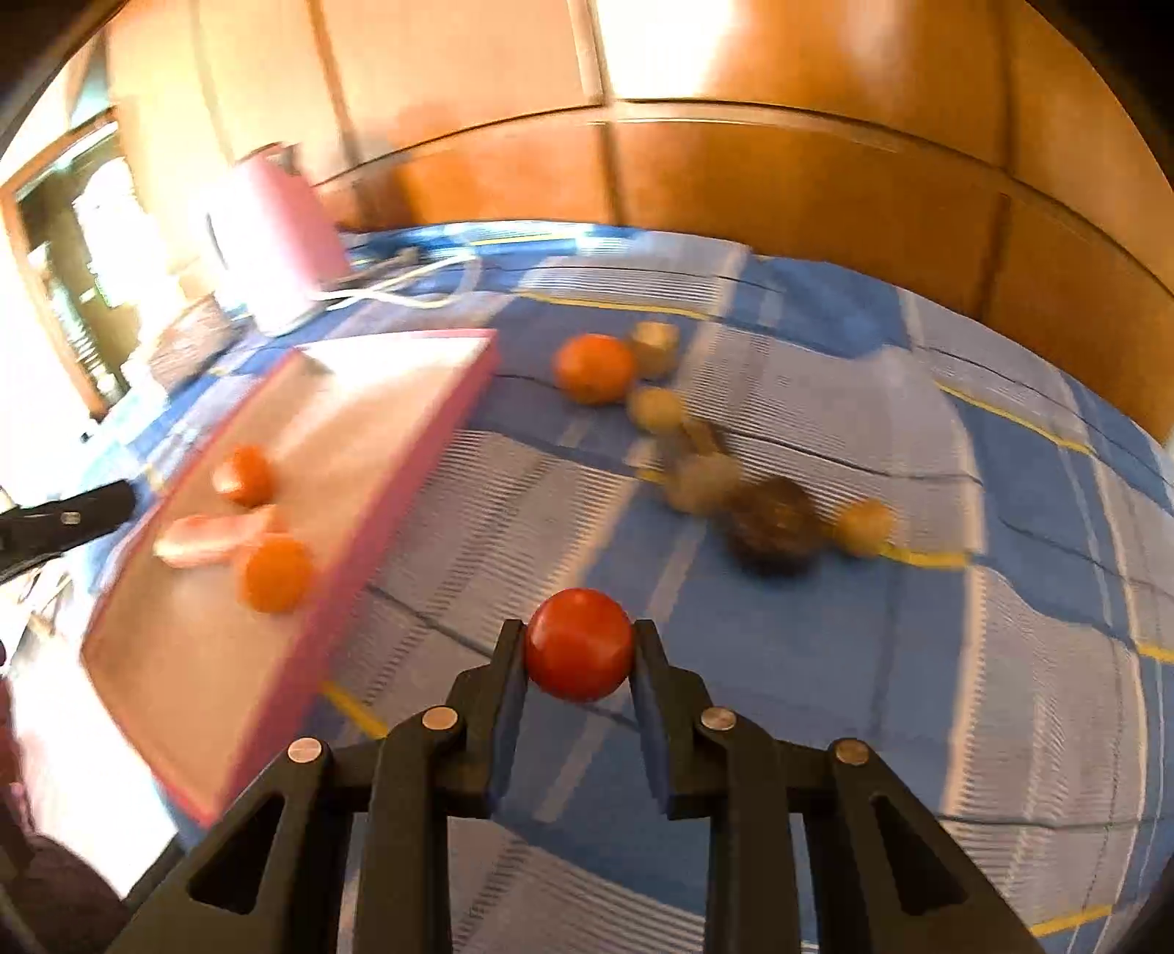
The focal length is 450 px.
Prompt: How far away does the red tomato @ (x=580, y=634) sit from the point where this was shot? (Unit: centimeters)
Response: roughly 10.5 centimeters

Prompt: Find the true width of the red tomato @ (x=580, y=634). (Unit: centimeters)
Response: roughly 2.7 centimeters

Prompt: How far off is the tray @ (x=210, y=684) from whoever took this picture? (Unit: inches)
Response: roughly 6.0 inches

